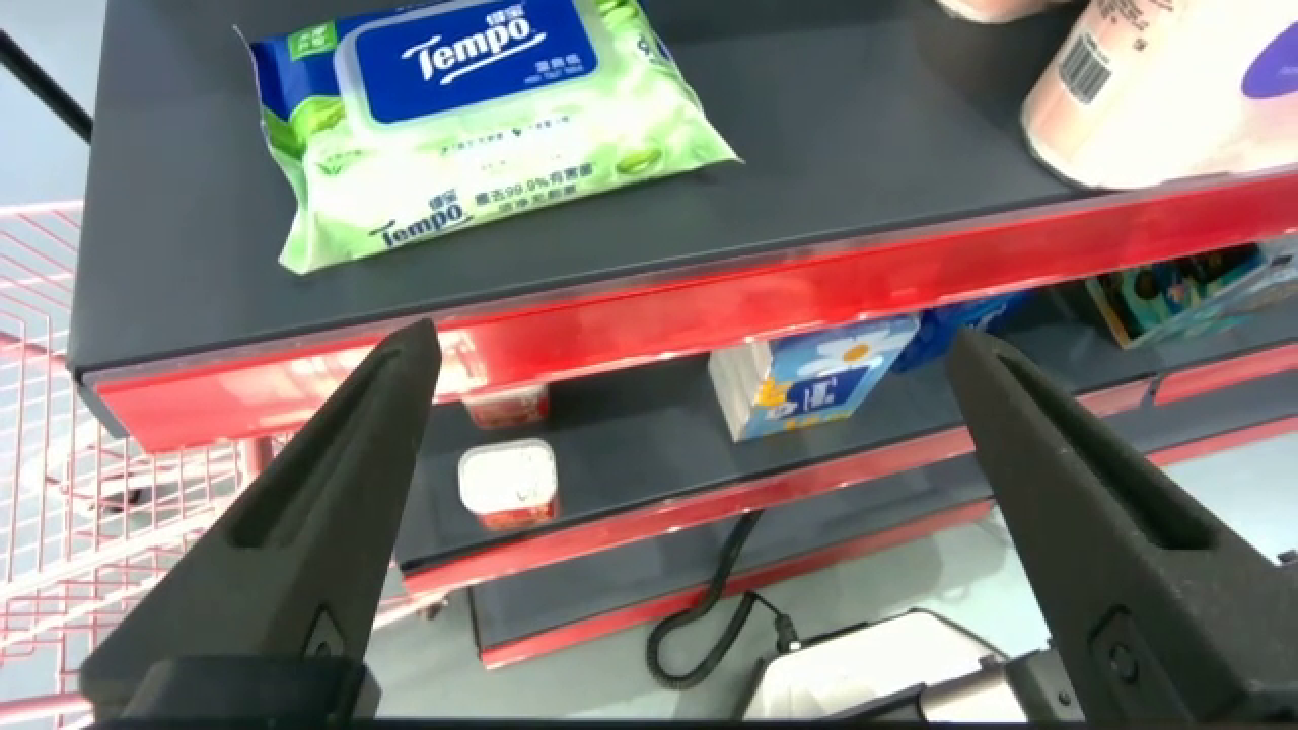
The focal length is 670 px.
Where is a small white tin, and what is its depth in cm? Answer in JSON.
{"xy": [508, 483], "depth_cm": 60.4}
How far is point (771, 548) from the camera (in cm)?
106.7
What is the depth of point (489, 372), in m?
0.305
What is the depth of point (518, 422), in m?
0.714
